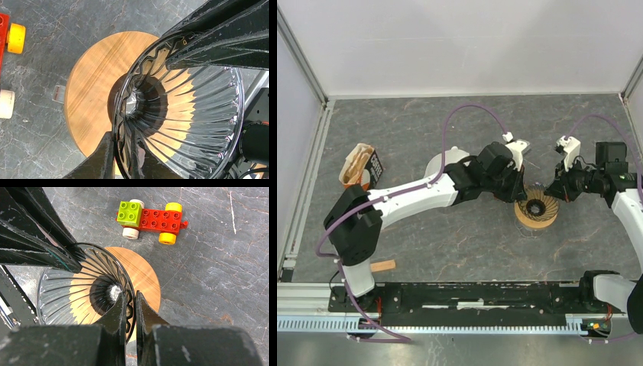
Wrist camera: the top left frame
| axial distance tip to the dripper near (x=186, y=123) | 0.033 m |
| the dripper near (x=186, y=123) offset from gripper (L/R) | right 0.052 m |
